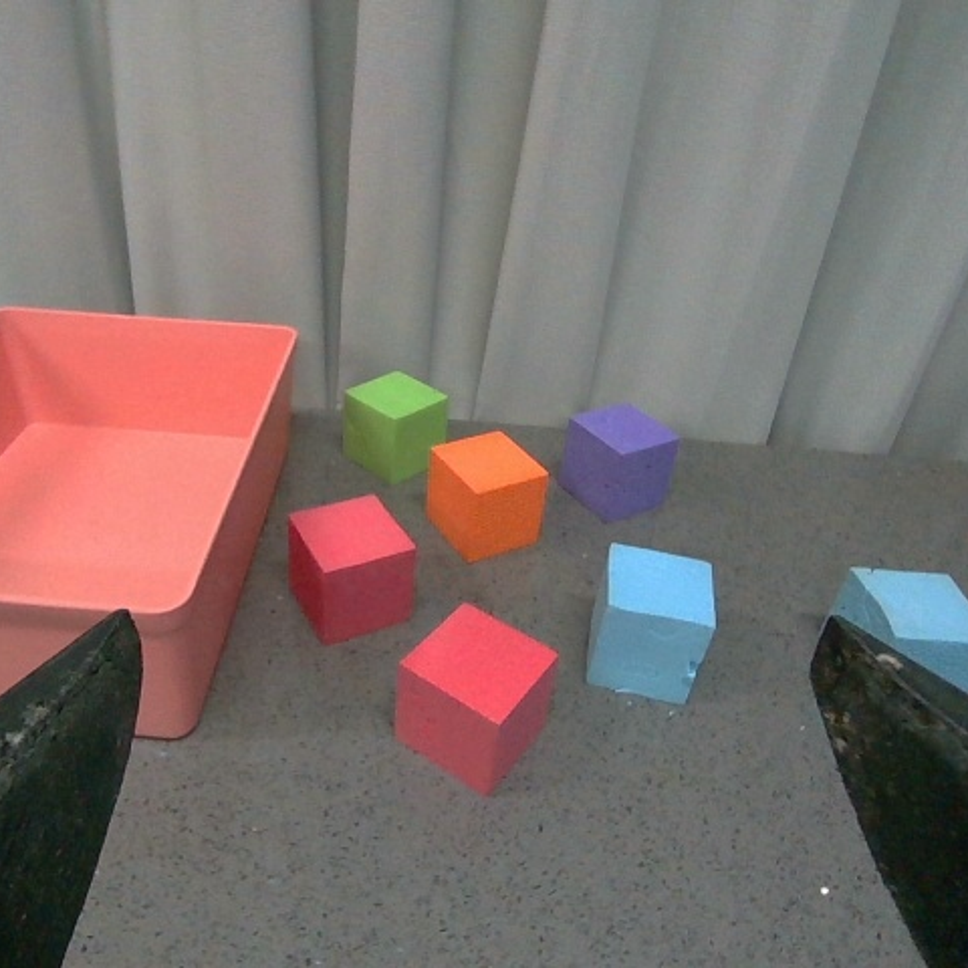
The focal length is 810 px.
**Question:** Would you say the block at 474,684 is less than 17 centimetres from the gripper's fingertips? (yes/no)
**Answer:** No.

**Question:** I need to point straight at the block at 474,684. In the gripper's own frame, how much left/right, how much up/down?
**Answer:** 2.8 centimetres to the right, 20.9 centimetres down.

